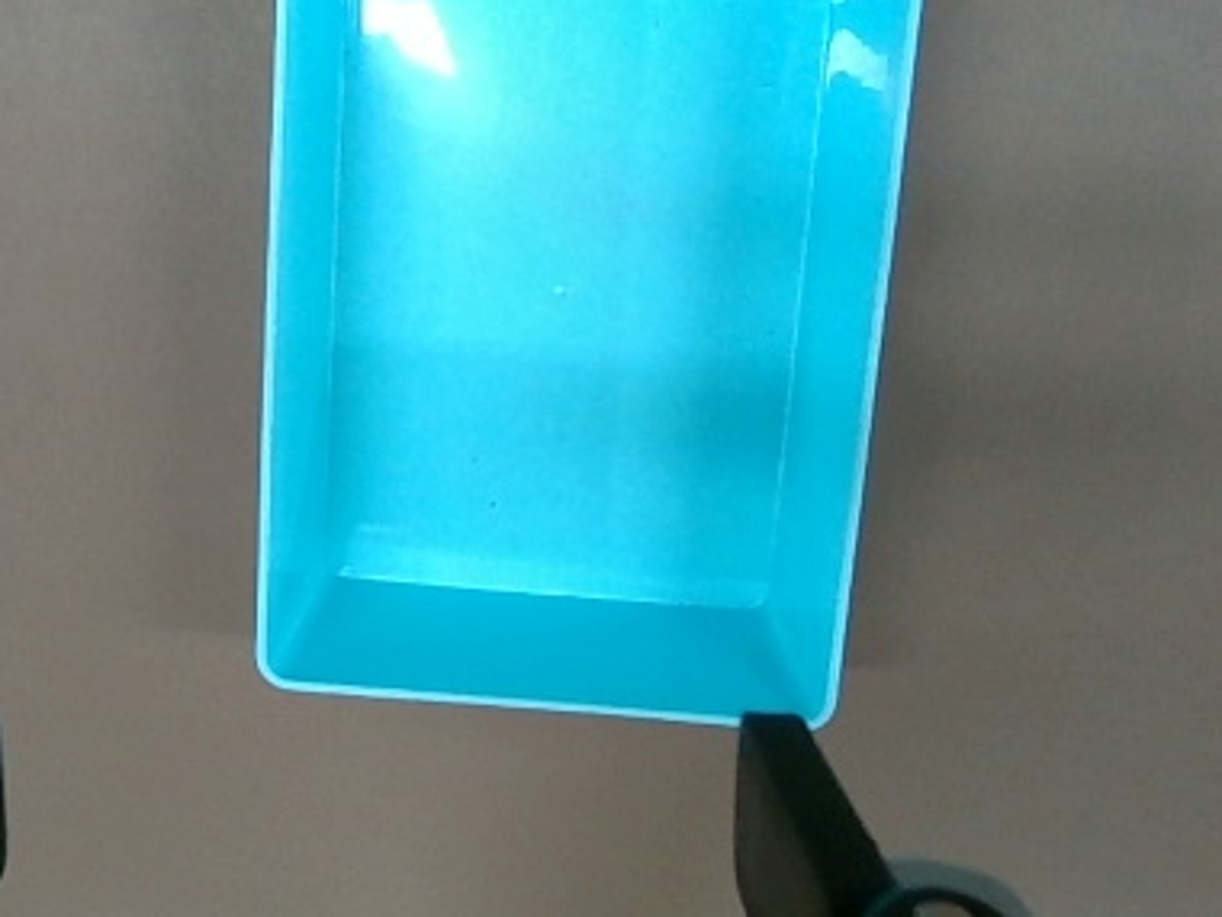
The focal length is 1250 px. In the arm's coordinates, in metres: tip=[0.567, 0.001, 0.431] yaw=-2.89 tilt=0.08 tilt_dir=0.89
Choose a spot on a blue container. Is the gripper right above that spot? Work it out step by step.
Blue container: pixel (590, 152)
Going straight down, the gripper lands at: (487, 318)
Offset right in the picture ~ 0.049 m
Offset up in the picture ~ 0.076 m
Picture right, in the arm's axes = (cos(yaw), sin(yaw)) = (cos(-2.89), sin(-2.89)) = (-0.969, -0.249)
Picture up, in the arm's axes = (-sin(yaw), cos(yaw)) = (0.249, -0.969)
Move = offset right * picture right + offset up * picture up = 0.049 * (-0.969, -0.249) + 0.076 * (0.249, -0.969) = (-0.029, -0.086) m
Goal = tip + move = (0.567, 0.001) + (-0.029, -0.086) = (0.538, -0.085) m
Distance to move = sqrt((-0.029)**2 + (-0.086)**2) = 0.091 m
Lined up (within 0.02 m)? 0.091 >= 0.02, so no
